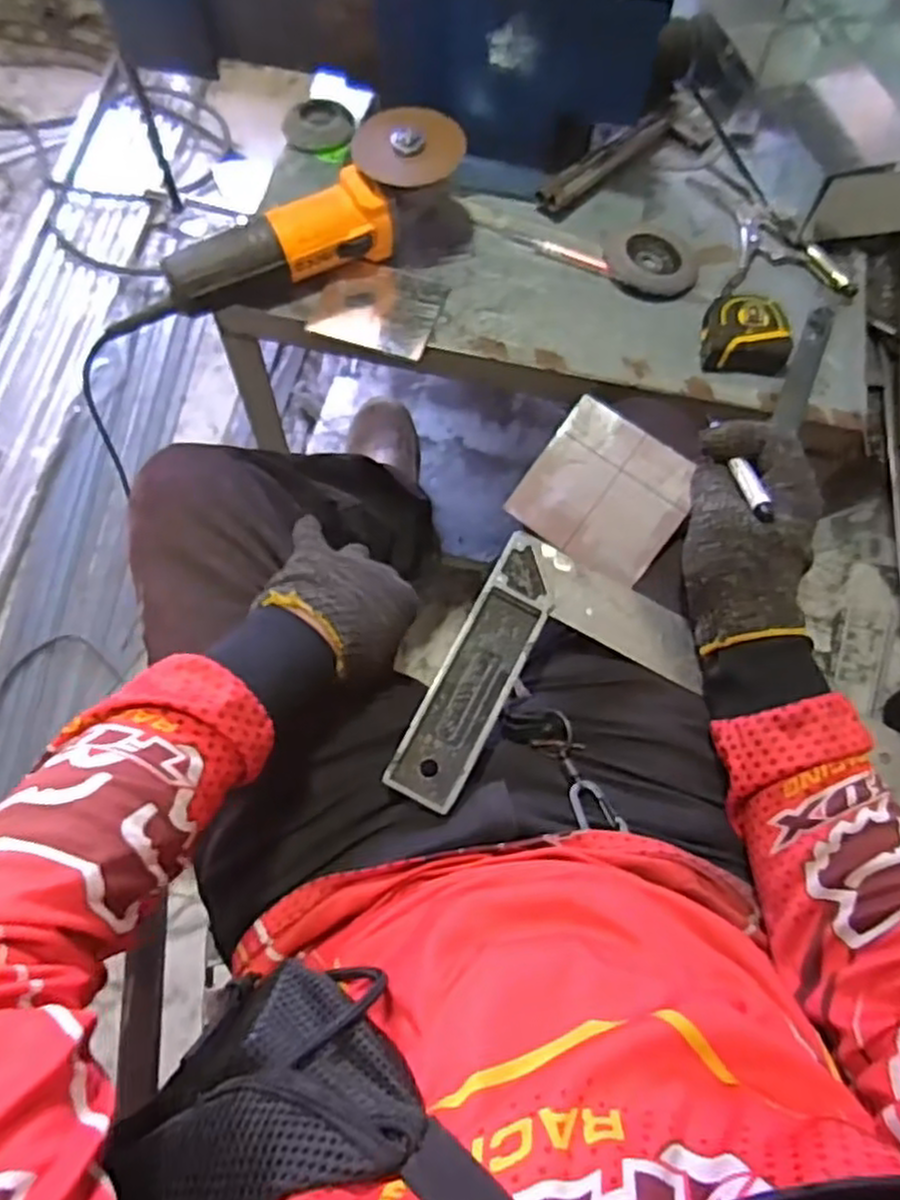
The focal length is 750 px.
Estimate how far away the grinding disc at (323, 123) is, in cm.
79.6
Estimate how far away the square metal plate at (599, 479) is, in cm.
53.4
